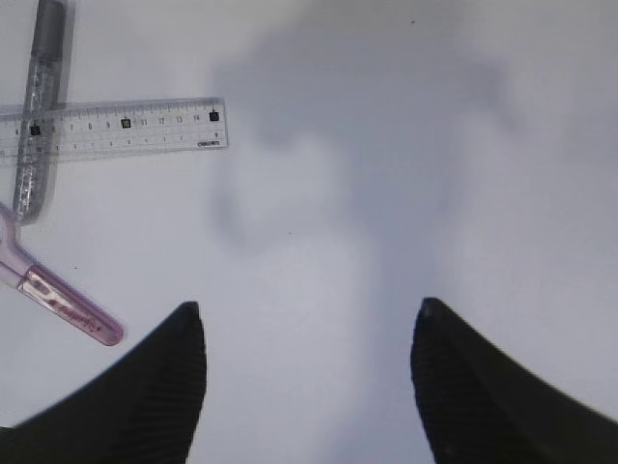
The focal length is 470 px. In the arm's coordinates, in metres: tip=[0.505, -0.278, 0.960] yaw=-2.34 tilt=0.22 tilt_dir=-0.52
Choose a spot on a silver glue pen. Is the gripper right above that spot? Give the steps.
Silver glue pen: at (45, 58)
Spot straight below the gripper: (316, 197)
Offset right in the image: about -0.153 m
Offset up in the image: about 0.079 m
Image right, in the arm's axes = (cos(yaw), sin(yaw)) = (cos(-2.34), sin(-2.34)) = (-0.696, -0.718)
Image up, in the arm's axes = (-sin(yaw), cos(yaw)) = (0.718, -0.696)
Move = offset right * image right + offset up * image up = -0.153 * (-0.696, -0.718) + 0.079 * (0.718, -0.696) = (0.163, 0.055) m
Goal = tip + move = (0.505, -0.278) + (0.163, 0.055) = (0.668, -0.223) m
Length of the move = sqrt(0.163^2 + 0.055^2) = 0.172 m
Lined up (within 0.02 m)? 0.172 >= 0.02, so no
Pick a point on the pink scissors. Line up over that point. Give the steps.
Pink scissors: at (22, 273)
Spot straight below the gripper: (316, 197)
Offset right in the image: about -0.180 m
Offset up in the image: about -0.048 m
Image right, in the arm's axes = (cos(yaw), sin(yaw)) = (cos(-2.34), sin(-2.34)) = (-0.696, -0.718)
Image up, in the arm's axes = (-sin(yaw), cos(yaw)) = (0.718, -0.696)
Move = offset right * image right + offset up * image up = -0.180 * (-0.696, -0.718) + (-0.048) * (0.718, -0.696) = (0.091, 0.163) m
Goal = tip + move = (0.505, -0.278) + (0.091, 0.163) = (0.596, -0.115) m
Length of the move = sqrt(0.091^2 + 0.163^2) = 0.187 m
Lined up before the move (within 0.02 m)? 0.187 >= 0.02, so no
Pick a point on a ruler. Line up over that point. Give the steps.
Ruler: at (82, 132)
Spot straight below the gripper: (316, 197)
Offset right in the image: about -0.138 m
Offset up in the image: about 0.038 m
Image right, in the arm's axes = (cos(yaw), sin(yaw)) = (cos(-2.34), sin(-2.34)) = (-0.696, -0.718)
Image up, in the arm's axes = (-sin(yaw), cos(yaw)) = (0.718, -0.696)
Move = offset right * image right + offset up * image up = -0.138 * (-0.696, -0.718) + 0.038 * (0.718, -0.696) = (0.123, 0.073) m
Goal = tip + move = (0.505, -0.278) + (0.123, 0.073) = (0.628, -0.205) m
Length of the move = sqrt(0.123^2 + 0.073^2) = 0.143 m
Lined up before the move (within 0.02 m)? 0.143 >= 0.02, so no
